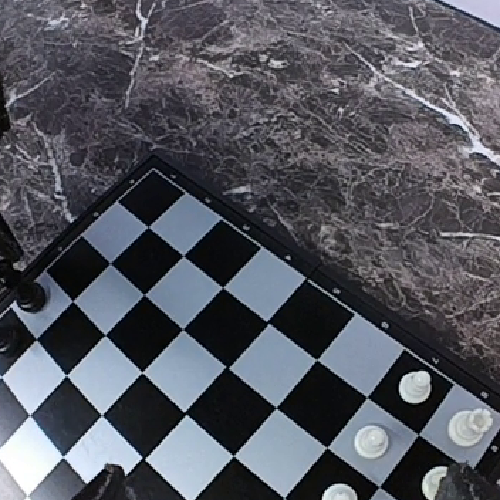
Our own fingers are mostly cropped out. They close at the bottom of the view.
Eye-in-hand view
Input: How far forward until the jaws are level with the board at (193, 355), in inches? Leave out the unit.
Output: 5.3
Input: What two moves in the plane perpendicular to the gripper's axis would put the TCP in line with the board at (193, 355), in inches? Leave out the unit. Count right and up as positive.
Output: -1.9, -2.7
